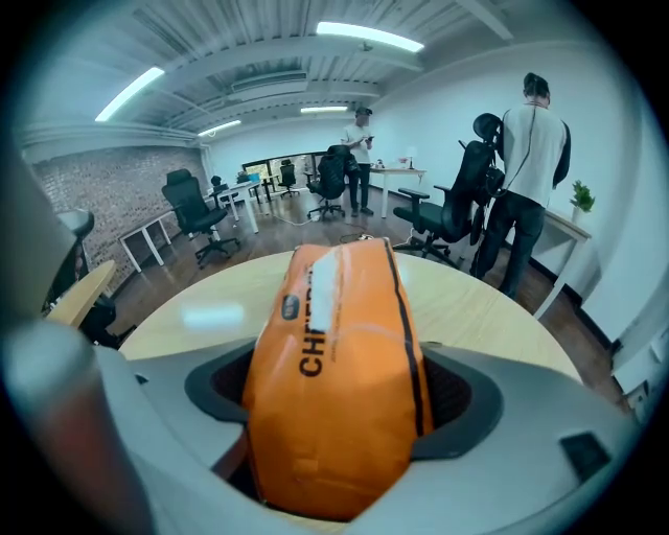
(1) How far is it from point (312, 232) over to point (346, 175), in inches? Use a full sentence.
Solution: A straight line from point (312, 232) to point (346, 175) would be 39.8 in long.
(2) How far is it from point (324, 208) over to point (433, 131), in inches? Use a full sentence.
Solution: A straight line from point (324, 208) to point (433, 131) would be 94.7 in long.
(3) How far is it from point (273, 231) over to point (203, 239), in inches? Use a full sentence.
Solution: A straight line from point (273, 231) to point (203, 239) would be 59.4 in long.
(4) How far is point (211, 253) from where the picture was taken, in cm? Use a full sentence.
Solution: Relative to the camera, point (211, 253) sits at a depth of 192.7 cm.
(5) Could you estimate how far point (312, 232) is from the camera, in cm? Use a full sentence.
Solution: Point (312, 232) sits 212.7 cm from the camera.
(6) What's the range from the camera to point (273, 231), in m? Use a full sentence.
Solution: The estimated depth of point (273, 231) from the camera is 2.320 m.
